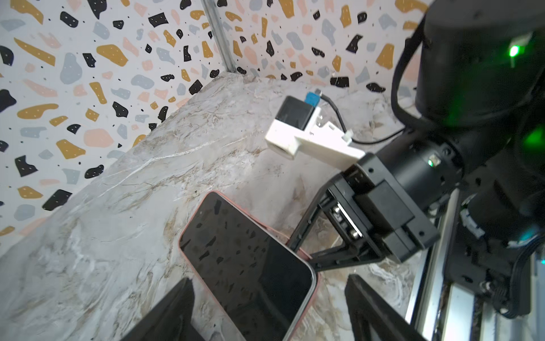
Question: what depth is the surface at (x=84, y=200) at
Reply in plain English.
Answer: About 0.474 meters from the camera.

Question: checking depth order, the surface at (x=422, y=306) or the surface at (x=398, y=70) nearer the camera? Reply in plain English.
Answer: The nearer one is the surface at (x=398, y=70).

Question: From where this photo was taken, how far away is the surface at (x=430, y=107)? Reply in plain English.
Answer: 0.133 meters, roughly.

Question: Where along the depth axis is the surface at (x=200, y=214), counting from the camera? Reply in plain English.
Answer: The surface at (x=200, y=214) sits about 0.208 meters away.

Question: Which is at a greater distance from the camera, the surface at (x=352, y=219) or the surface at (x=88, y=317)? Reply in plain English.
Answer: Looks like the surface at (x=88, y=317).

